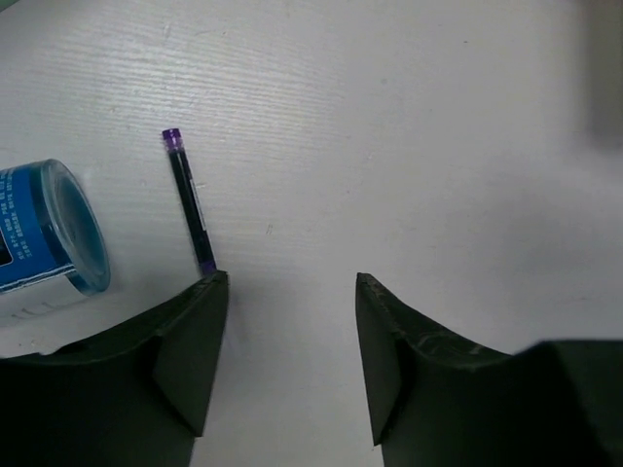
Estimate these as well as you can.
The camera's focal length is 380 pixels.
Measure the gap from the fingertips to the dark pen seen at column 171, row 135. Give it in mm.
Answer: 112
